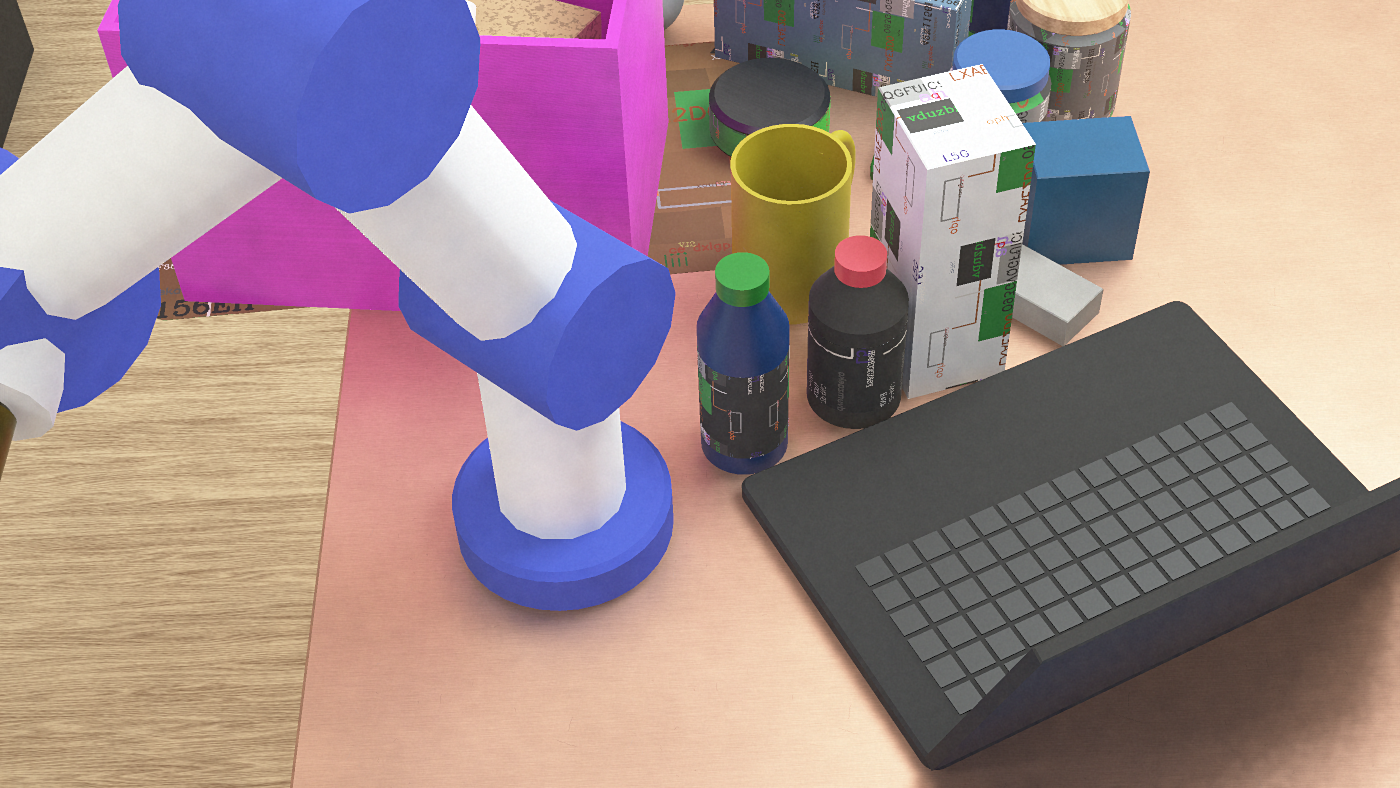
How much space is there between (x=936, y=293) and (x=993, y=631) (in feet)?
0.664

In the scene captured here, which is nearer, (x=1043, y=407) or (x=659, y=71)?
(x=1043, y=407)

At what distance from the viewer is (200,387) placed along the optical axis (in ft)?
7.003

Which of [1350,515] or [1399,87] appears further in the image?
[1399,87]

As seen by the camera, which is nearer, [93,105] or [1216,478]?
[93,105]

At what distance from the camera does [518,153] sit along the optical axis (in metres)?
1.126

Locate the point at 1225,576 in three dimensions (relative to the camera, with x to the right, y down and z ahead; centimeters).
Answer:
(23.3, 8.1, 84.0)

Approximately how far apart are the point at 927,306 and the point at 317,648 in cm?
40.2

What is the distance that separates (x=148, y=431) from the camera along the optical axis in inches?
82.38

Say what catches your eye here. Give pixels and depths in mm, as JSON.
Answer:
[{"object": "block", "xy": [1085, 190], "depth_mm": 1202}, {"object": "bottle", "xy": [743, 369], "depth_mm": 1068}]

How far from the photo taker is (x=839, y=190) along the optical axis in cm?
115.2

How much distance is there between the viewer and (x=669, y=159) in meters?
1.331

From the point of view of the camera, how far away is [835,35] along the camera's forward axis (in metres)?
1.345

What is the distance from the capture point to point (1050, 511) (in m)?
1.097

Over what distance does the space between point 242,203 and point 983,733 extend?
441mm

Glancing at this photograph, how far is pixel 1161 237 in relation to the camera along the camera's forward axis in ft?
4.151

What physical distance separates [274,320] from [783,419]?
121.5 cm

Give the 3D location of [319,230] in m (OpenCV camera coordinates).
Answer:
(-0.239, -0.103, 1.189)
